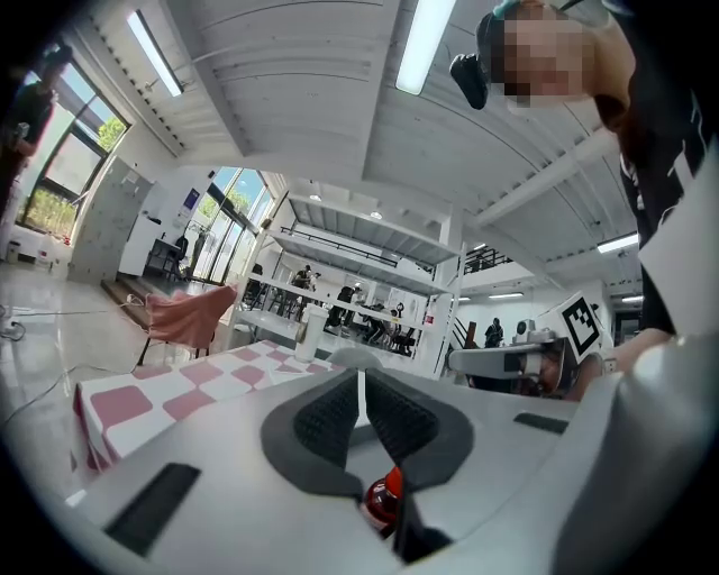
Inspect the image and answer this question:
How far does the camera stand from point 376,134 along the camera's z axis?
1559 mm

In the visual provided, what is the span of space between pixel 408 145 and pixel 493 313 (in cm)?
539.9

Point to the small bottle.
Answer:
(384, 501)

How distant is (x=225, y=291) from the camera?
3.779 ft

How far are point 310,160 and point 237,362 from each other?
9.109 feet

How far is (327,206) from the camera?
5.057ft

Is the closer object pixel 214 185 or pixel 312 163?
pixel 312 163

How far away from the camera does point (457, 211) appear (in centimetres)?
222.7

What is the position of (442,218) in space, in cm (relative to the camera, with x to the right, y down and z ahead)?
(124.2, -102.7, 231.1)

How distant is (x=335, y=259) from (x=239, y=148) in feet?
7.903

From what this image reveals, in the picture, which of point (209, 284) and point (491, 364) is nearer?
point (491, 364)

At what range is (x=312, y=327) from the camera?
1.771 ft

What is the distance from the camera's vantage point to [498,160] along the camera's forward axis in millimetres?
1287

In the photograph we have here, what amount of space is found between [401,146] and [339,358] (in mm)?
2261

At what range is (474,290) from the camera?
4.964 m

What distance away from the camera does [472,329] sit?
407.1 centimetres

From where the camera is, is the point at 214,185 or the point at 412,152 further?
the point at 214,185

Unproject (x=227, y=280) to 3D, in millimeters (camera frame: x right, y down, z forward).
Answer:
(-4976, -233, 5448)
